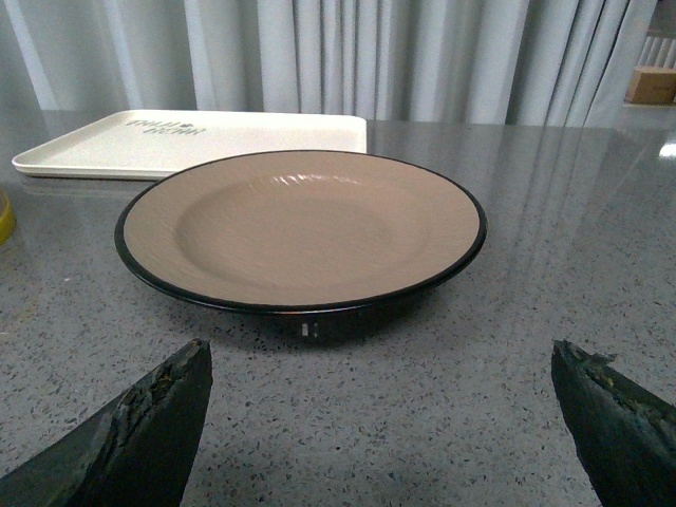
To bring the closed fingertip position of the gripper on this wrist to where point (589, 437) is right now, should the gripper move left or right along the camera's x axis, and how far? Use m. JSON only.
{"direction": "right", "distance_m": 0.044}

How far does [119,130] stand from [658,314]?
0.66 metres

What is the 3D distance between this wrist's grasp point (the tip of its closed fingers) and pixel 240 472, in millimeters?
101

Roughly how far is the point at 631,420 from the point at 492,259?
24.6 cm

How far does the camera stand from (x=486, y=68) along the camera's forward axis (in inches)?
25.73

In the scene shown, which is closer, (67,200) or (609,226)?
(609,226)

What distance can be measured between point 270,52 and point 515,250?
51.5cm

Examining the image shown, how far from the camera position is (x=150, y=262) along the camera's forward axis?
213 millimetres

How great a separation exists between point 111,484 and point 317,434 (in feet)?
0.41

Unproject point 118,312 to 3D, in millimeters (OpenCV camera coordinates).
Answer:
(-131, 32, 250)

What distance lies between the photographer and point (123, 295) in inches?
10.41

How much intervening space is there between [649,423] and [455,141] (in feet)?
1.85

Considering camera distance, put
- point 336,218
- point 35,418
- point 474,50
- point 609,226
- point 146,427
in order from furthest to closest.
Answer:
point 474,50
point 609,226
point 336,218
point 35,418
point 146,427

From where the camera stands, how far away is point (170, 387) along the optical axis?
79 millimetres

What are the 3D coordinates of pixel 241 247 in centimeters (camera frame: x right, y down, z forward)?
(-6.6, -0.7, 28.7)

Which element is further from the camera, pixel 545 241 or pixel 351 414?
pixel 545 241

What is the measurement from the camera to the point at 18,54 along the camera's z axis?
687 millimetres

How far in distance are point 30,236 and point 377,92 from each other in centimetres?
52.3

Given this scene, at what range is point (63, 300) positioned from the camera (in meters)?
0.26

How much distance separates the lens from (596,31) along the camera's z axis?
0.60 metres

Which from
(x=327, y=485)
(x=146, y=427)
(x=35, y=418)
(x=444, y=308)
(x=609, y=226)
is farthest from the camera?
(x=609, y=226)

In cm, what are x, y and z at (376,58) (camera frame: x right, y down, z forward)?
(5.9, -30.9, 64.7)

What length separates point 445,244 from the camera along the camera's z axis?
0.787 ft

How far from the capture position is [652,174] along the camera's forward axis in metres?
0.48

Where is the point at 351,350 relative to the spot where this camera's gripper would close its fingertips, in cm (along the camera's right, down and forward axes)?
(-0.1, 2.6, 12.5)

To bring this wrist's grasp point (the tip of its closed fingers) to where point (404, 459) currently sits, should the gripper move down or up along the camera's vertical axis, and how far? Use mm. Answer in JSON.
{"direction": "down", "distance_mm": 60}
